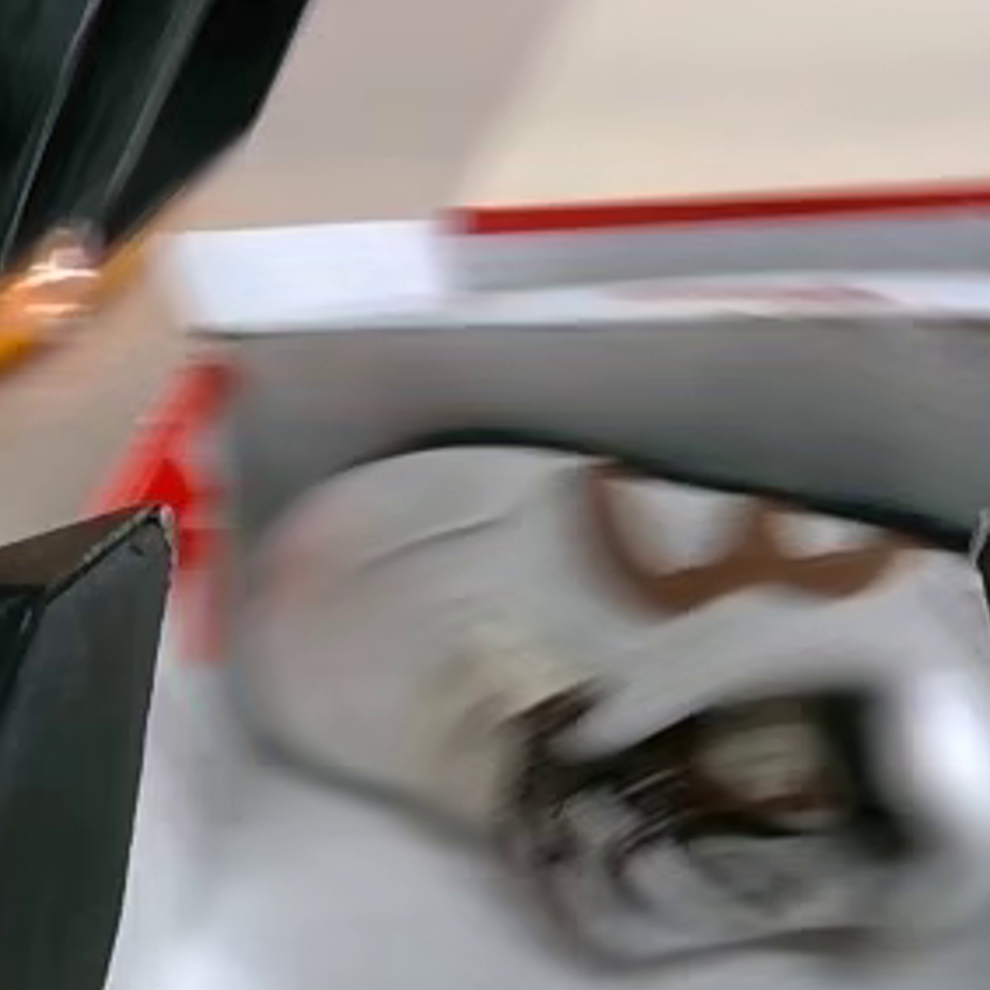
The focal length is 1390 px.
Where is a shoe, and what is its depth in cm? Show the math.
Pixel: (718, 711)
Opposite edges: (584, 945), (695, 489)
Size in the image = √((695 - 584)² + (945 - 489)²) = 469 px
True size ≈ 8.2 cm
Distance from the camera = focal length · true size / size in the image = 1390 · 8.2 / 469 = 24.3 cm
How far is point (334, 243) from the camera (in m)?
0.338
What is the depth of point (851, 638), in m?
0.220
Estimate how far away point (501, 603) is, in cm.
24.3
